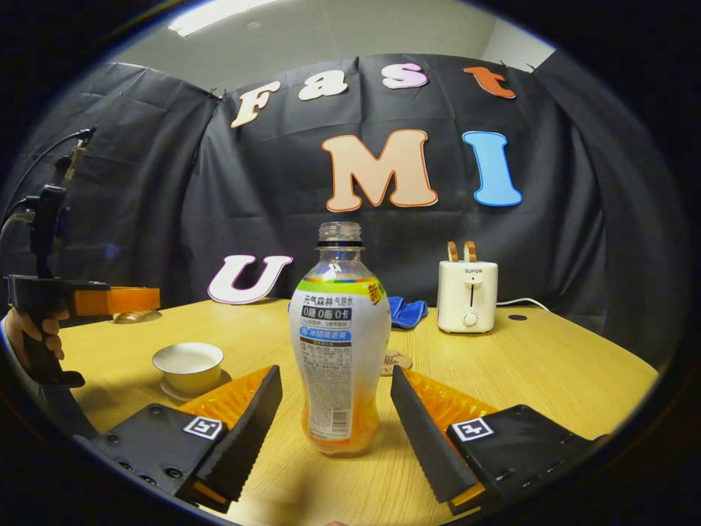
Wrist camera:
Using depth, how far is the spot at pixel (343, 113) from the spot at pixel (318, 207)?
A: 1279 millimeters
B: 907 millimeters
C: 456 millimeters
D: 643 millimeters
C
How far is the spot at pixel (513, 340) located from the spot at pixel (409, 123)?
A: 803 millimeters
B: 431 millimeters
A
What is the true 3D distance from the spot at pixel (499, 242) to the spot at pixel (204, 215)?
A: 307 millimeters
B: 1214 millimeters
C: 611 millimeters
B
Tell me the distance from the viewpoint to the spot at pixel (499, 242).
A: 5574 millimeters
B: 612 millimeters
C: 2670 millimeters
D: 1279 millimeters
B
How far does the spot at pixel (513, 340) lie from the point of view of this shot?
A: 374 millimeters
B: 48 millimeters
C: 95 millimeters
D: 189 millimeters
A
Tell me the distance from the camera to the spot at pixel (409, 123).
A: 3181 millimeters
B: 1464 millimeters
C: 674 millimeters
C
